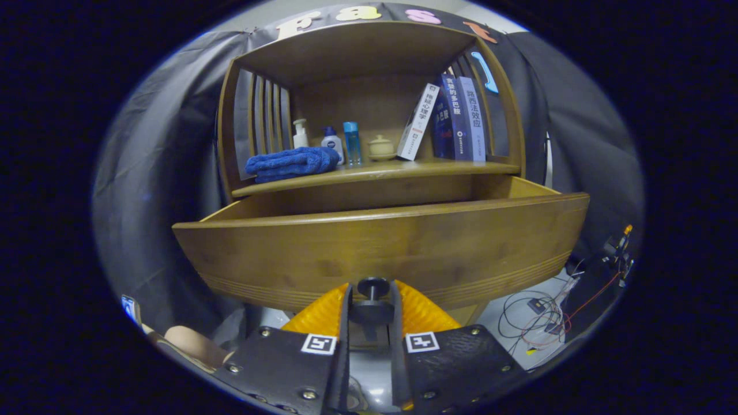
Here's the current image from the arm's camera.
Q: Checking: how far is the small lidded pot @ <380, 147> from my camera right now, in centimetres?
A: Close to 47.1 cm.
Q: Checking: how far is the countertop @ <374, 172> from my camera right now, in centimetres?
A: Close to 27.0 cm.
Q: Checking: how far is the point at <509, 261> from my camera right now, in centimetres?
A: Close to 14.0 cm.
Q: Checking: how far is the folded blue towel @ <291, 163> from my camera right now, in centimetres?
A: Close to 31.2 cm.
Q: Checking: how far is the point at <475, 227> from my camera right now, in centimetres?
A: Close to 13.2 cm.
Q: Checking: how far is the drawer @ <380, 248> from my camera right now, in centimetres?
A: Close to 13.7 cm.
